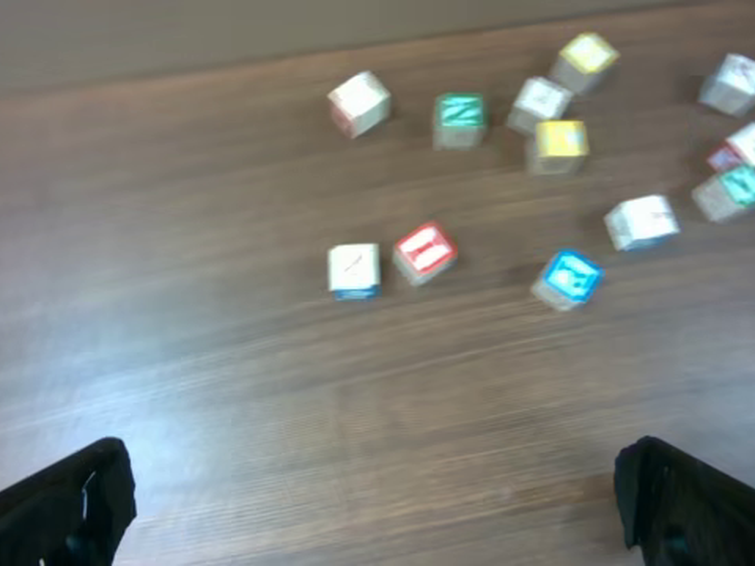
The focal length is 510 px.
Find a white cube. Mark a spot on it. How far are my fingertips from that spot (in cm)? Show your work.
Where the fingertips would meet: pixel (378, 465), depth ≈ 9.5 cm
White cube: pixel (354, 269), depth ≈ 35.8 cm
Forward = object depth - fingertip depth = 35.8 - 9.5 = 26.3 cm
Right of the fingertips ≈ -1.9 cm
Down from the fingertips ≈ -4.4 cm
Total distance = sqrt(forward^2 + right^2 + down^2) = sqrt(26.3^2 + (-1.9)^2 + (-4.4)^2) = 26.7 cm
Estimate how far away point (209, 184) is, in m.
0.407
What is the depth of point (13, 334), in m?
0.373
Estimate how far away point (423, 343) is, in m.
0.375
